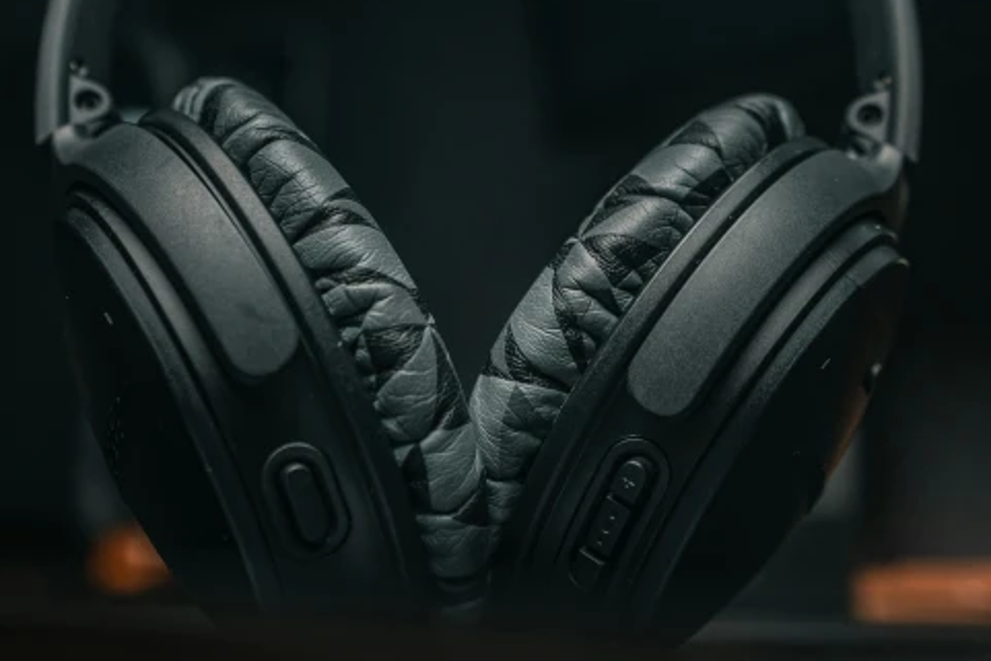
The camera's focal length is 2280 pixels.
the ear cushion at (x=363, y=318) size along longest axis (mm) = 94
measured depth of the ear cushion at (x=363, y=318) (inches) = 15.3
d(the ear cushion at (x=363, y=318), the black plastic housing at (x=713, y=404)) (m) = 0.061
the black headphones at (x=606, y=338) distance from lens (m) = 0.390
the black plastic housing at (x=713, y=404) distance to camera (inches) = 15.1
